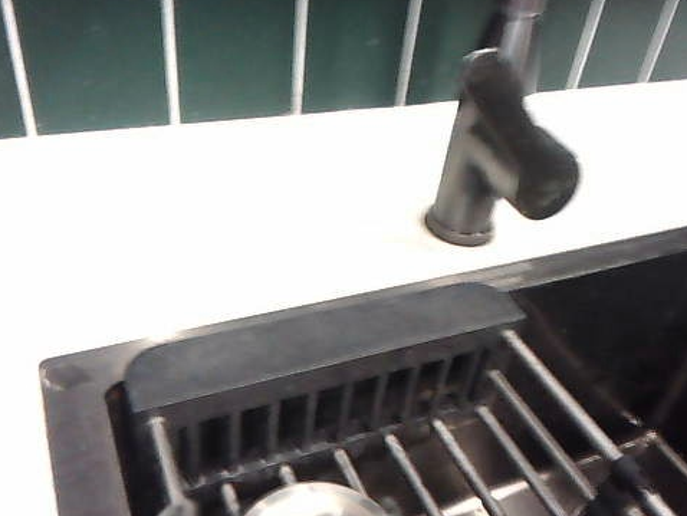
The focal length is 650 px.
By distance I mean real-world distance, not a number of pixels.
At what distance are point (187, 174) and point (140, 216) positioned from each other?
0.038m

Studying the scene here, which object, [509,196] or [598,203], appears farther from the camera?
[598,203]

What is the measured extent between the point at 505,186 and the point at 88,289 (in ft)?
0.747

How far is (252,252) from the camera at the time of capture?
0.390 meters

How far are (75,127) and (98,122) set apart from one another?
12mm

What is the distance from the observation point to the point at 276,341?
0.321 m

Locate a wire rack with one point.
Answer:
(508, 467)

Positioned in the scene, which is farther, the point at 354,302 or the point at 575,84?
the point at 575,84

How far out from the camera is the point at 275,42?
38.9cm

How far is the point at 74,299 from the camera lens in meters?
0.338

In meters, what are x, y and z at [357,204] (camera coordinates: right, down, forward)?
(0.009, -0.036, 0.445)

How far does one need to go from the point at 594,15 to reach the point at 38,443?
45.3 cm

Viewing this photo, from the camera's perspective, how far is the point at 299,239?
0.405 m

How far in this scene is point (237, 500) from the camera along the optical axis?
13.27 inches

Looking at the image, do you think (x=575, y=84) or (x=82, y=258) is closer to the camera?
(x=82, y=258)

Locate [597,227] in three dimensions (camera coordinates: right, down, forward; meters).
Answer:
(0.177, -0.021, 0.455)

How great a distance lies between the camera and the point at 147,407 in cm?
28.1

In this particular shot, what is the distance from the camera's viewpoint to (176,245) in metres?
0.387
